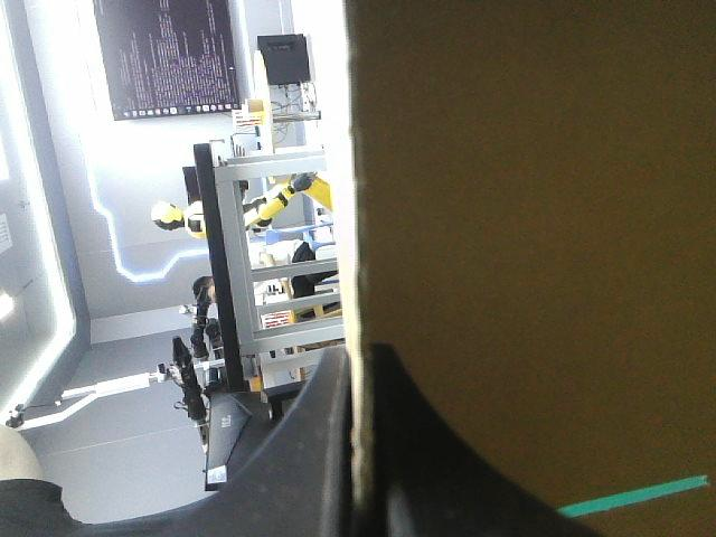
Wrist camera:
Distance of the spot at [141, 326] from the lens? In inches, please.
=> The camera is 214.3 in from the spot at [141, 326].
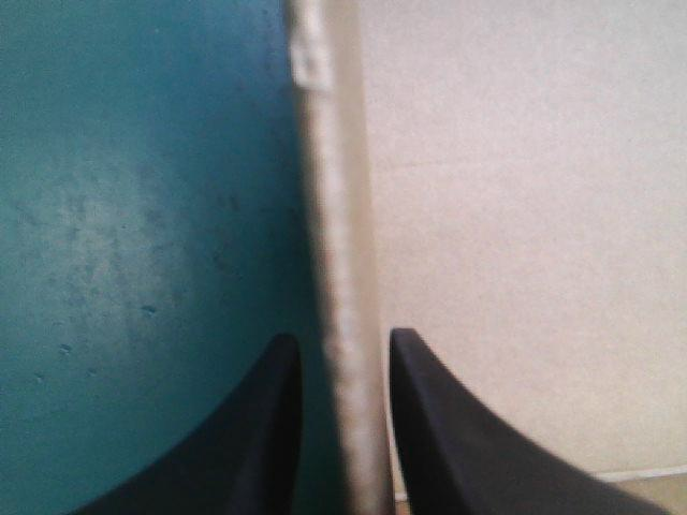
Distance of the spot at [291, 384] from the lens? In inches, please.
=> The camera is 3.9 in from the spot at [291, 384].
